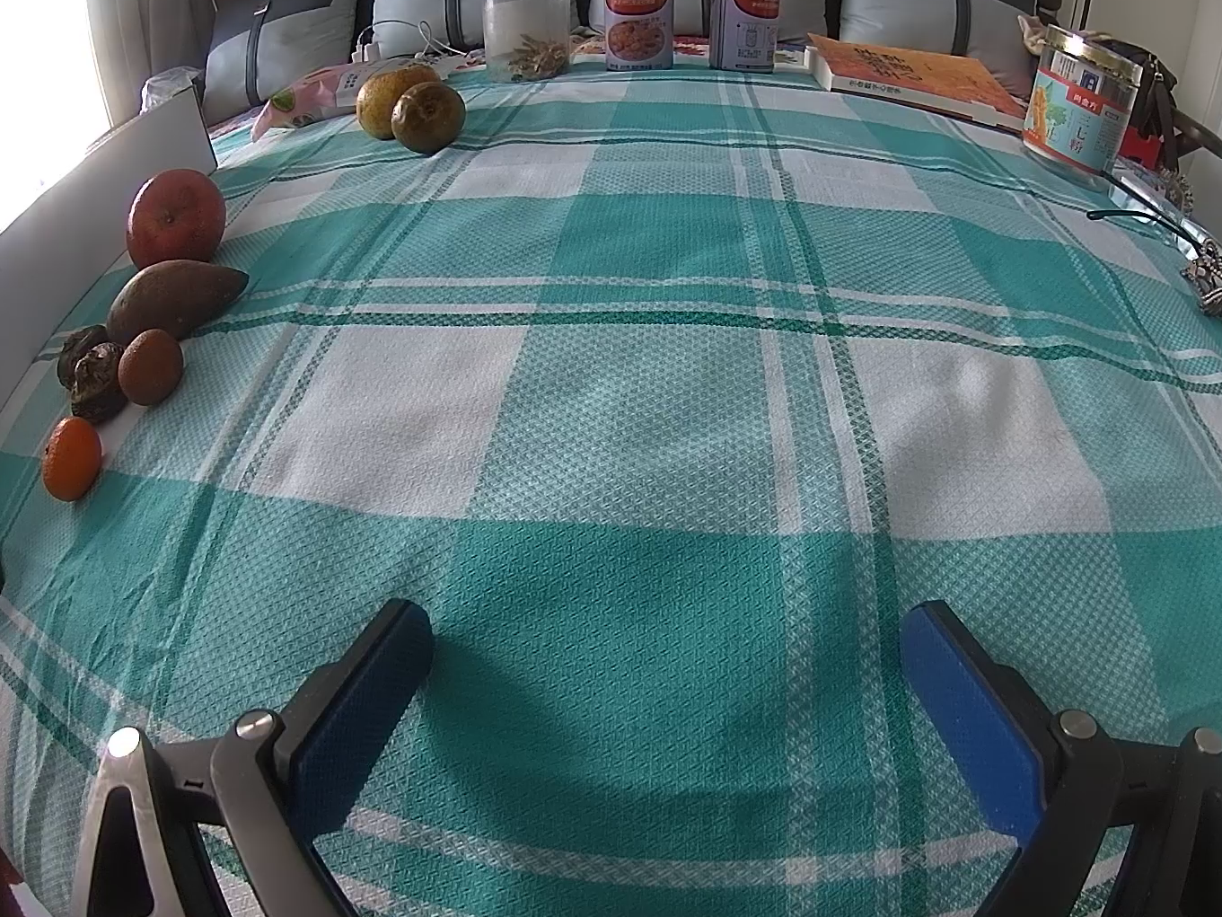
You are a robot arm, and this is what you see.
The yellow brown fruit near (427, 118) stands 0.040 m high.
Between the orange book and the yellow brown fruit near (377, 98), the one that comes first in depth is the yellow brown fruit.
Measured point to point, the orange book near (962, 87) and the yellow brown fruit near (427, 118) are 0.468 m apart.
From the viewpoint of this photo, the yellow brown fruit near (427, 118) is 0.272 m away.
